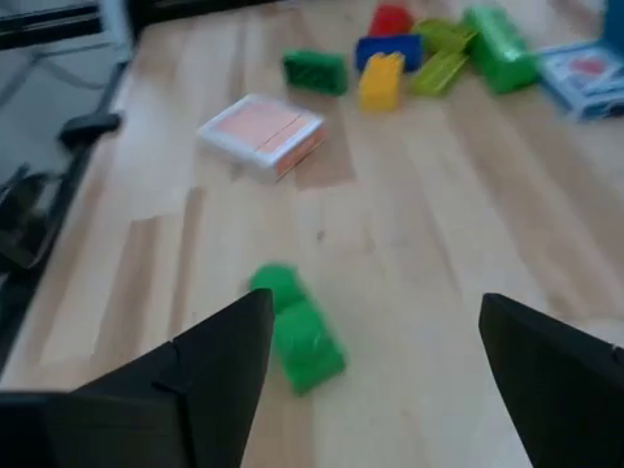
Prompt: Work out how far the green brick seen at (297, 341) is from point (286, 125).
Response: Around 20.9 centimetres.

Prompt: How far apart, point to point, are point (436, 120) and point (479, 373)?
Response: Around 22.6 centimetres, point to point.

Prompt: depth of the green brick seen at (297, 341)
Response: Looks like 20.1 centimetres.

